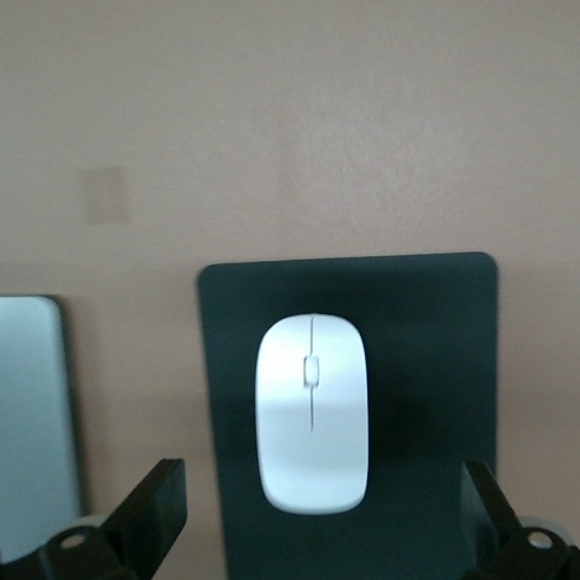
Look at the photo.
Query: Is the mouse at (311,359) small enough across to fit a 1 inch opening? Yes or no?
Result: No
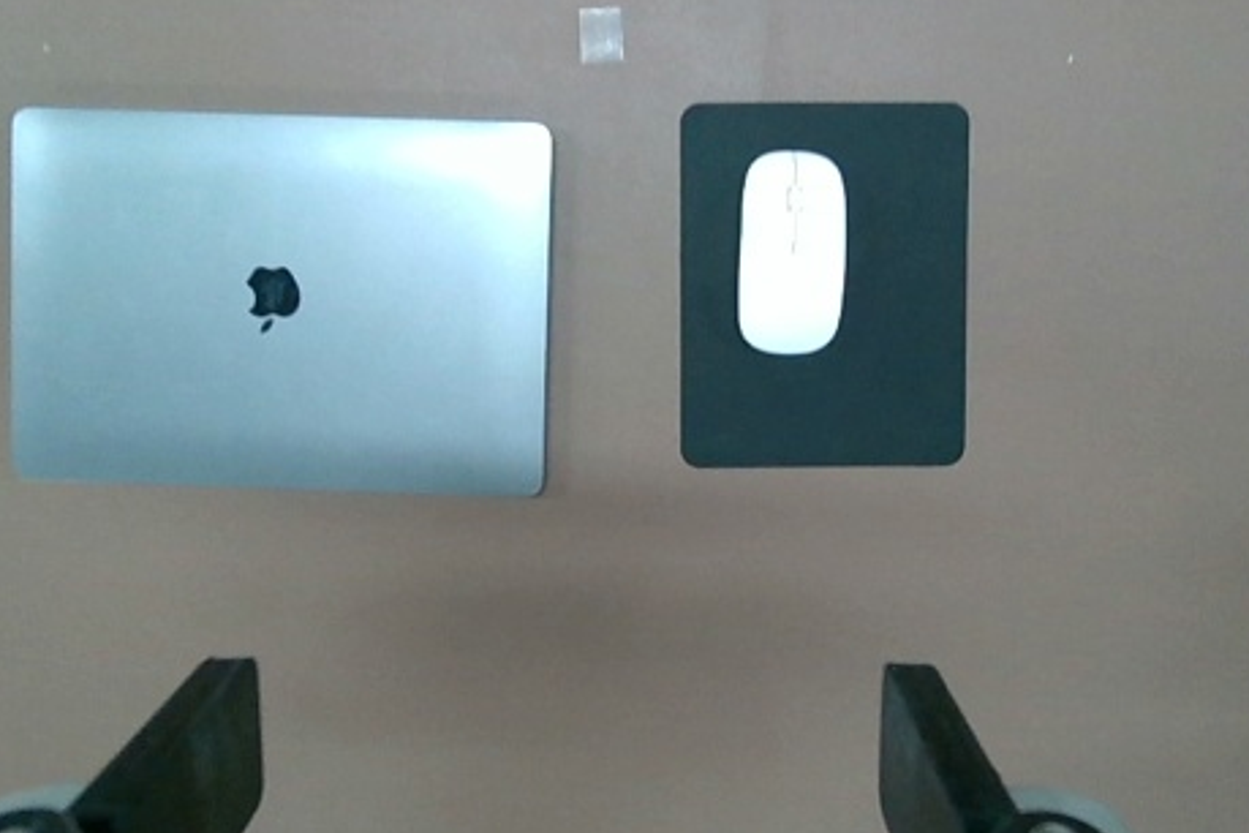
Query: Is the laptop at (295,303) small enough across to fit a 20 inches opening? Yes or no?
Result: Yes
